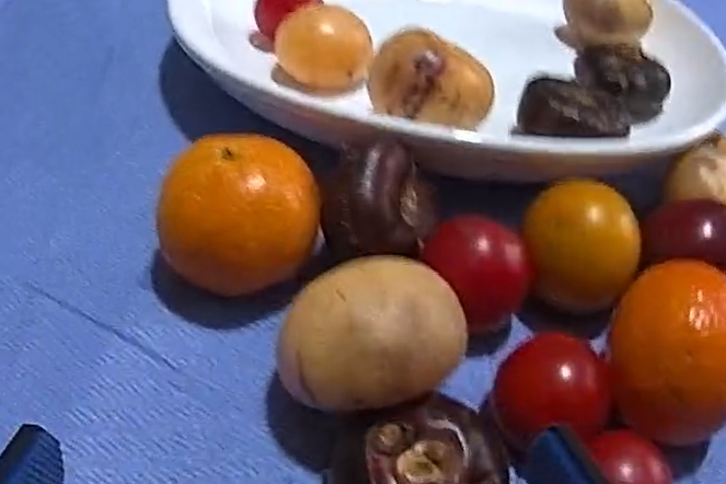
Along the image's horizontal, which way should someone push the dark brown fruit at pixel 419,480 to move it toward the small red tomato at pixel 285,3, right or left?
Left
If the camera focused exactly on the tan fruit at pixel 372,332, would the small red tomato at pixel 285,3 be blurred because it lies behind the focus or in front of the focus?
Behind the focus
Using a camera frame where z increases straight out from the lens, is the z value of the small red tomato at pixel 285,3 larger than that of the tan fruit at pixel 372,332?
Yes
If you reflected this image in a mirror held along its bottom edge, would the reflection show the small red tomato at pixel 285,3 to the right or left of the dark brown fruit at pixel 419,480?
Left
